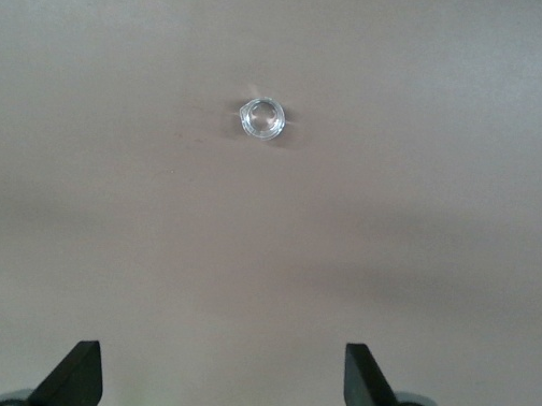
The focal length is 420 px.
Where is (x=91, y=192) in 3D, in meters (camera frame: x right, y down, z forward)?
(-0.240, -0.014, 0.547)

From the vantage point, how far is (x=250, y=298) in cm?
59.3

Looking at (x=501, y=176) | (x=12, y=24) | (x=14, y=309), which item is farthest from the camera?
(x=14, y=309)

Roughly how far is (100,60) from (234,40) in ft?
0.55

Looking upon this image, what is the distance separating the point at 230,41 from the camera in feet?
1.64

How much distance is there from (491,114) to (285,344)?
419 mm

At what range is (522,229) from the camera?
57.4 centimetres

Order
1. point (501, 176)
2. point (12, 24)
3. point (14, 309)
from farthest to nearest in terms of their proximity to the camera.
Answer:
point (14, 309), point (501, 176), point (12, 24)

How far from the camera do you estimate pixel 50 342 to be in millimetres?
607

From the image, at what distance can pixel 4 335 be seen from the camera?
0.60 metres

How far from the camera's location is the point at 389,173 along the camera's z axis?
21.62 inches

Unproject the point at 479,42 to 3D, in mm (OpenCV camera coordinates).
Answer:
(251, -194, 509)

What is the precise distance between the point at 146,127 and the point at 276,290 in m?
0.28

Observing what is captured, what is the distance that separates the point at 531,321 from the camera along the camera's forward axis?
612mm

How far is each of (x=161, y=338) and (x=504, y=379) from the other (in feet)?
1.70

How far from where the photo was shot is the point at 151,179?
54.5 centimetres

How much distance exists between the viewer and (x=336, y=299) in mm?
596

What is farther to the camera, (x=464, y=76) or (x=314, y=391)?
(x=314, y=391)

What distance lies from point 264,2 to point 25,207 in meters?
0.41

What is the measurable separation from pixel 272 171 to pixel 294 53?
0.488 ft

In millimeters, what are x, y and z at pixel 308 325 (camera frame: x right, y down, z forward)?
(53, 179, 607)

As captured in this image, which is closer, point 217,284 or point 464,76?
point 464,76

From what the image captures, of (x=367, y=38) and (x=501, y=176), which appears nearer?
(x=367, y=38)
